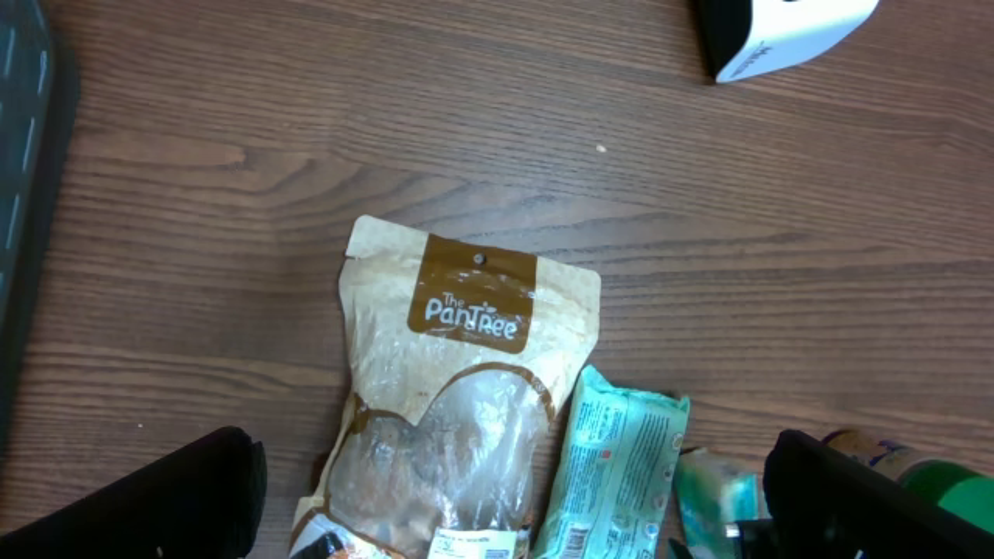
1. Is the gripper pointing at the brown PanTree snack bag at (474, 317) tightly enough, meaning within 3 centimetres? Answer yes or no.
no
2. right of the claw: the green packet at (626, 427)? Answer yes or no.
yes
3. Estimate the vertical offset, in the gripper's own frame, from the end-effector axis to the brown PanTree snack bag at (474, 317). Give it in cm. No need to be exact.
down: 7 centimetres
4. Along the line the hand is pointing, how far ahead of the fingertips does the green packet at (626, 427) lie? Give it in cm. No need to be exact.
16 centimetres
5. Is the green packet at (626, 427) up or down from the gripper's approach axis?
down
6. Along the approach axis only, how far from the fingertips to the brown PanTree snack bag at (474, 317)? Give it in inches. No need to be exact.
7 inches
